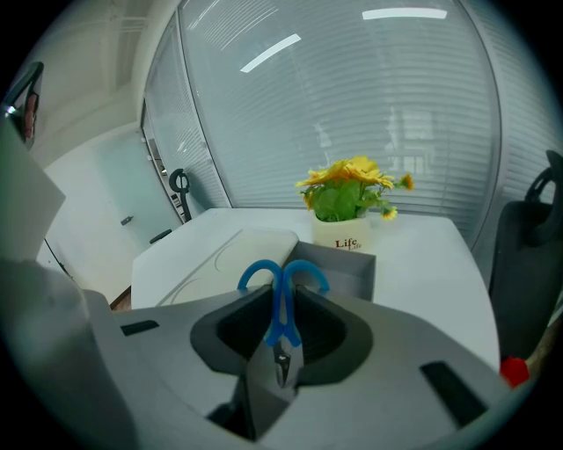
Question: Can you see a grey container? Answer yes or no.
Answer: Yes

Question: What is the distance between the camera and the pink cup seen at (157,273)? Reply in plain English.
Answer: I don't see any pink cup in this image.

Question: Pixel (209,143) is further than pixel (340,207) by how much? Reply in plain English.
Answer: Approximately 0.363 m.

Question: Report the depth value at pixel (286,235). Reply in plain English.
Answer: Maybe 0.227 m.

